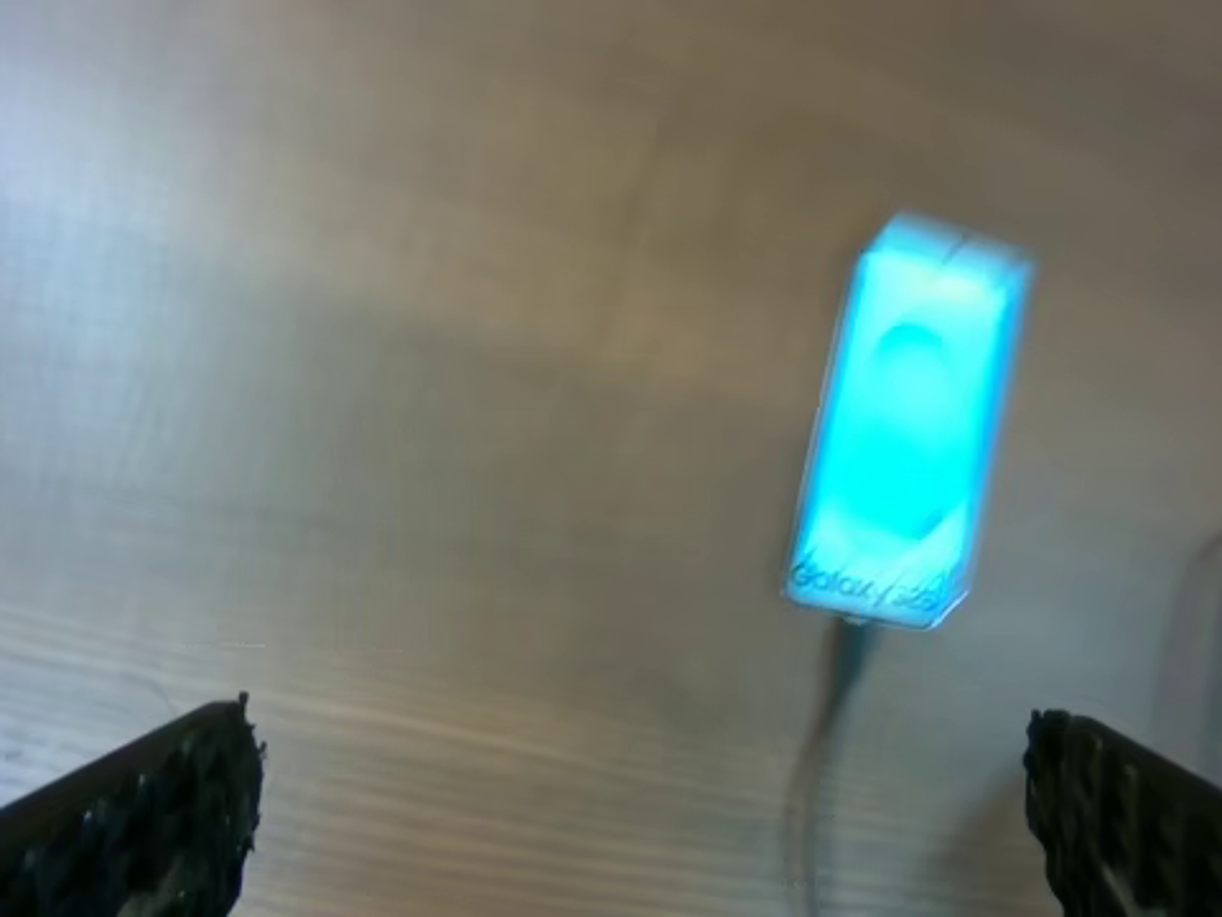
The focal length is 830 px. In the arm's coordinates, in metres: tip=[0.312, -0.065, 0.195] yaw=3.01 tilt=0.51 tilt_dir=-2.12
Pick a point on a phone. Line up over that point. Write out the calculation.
Phone: at (902, 444)
Spot straight below the gripper: (529, 555)
Error right in the image ≈ 0.145 m
Error up in the image ≈ 0.041 m
Image right, in the arm's axes = (cos(yaw), sin(yaw)) = (cos(3.01), sin(3.01)) = (-0.991, 0.131)
Image up, in the arm's axes = (-sin(yaw), cos(yaw)) = (-0.131, -0.991)
Move = error right * image right + error up * image up = 0.145 * (-0.991, 0.131) + 0.041 * (-0.131, -0.991) = (-0.149, -0.022) m
Goal = tip + move = (0.312, -0.065) + (-0.149, -0.022) = (0.163, -0.087) m
Length of the move = sqrt((-0.149)^2 + (-0.022)^2) = 0.151 m
Lined up before moving (within 0.02 m)? 0.151 >= 0.02, so no
